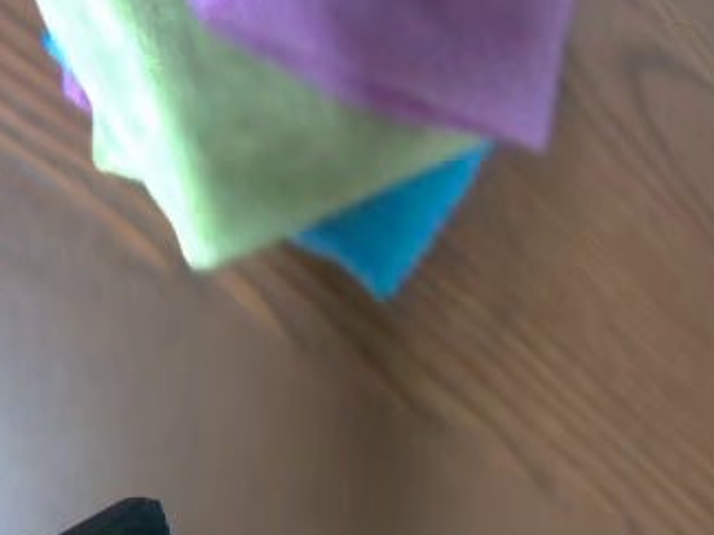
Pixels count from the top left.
> How far off is the spot at (14, 249) from whoever took this picture (centimeters)?
30.9
> Find the real distance, not the image one, between the spot at (360, 78) and the spot at (505, 73). Measure in centimeters.
6.1
> How far does the spot at (14, 249) sit from the spot at (598, 62) (centimeters)?
31.7
